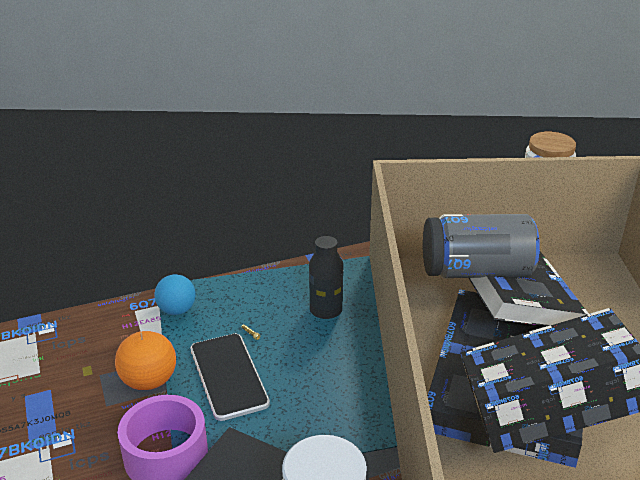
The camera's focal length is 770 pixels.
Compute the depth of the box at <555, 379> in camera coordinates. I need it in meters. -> Approximately 0.770 m.
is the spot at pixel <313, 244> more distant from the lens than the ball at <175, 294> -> Yes.
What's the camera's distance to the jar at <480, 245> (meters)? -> Approximately 0.920 m.
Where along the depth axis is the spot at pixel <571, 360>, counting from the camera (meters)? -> Approximately 0.787 m.
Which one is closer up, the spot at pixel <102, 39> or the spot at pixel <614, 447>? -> The spot at pixel <614, 447>.
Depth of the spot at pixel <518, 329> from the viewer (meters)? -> Approximately 0.998 m.
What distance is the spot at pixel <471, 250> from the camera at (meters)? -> Approximately 0.919 m.
